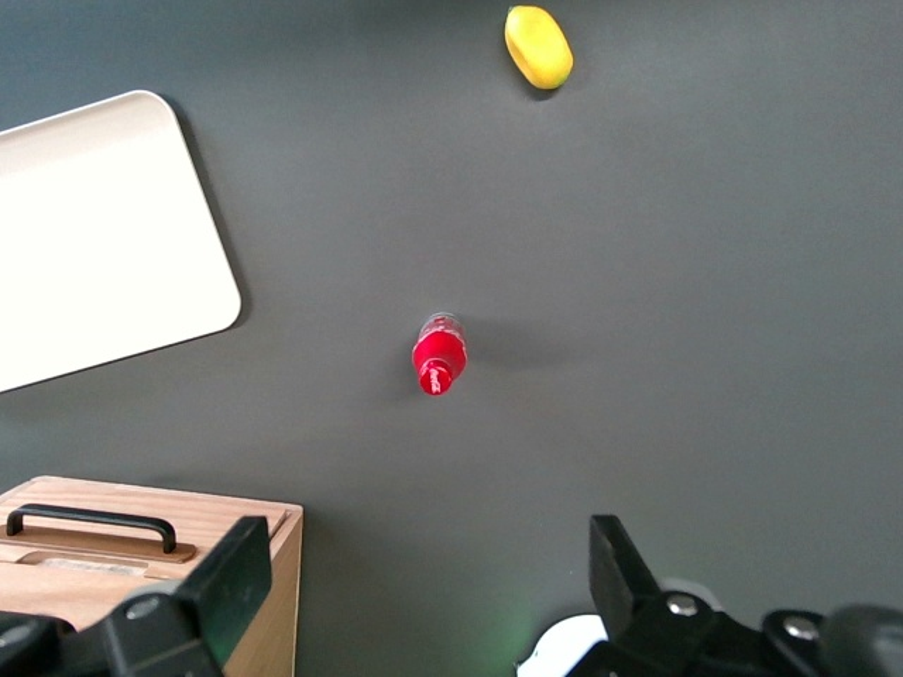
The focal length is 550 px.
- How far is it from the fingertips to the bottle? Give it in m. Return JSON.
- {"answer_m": 0.333}
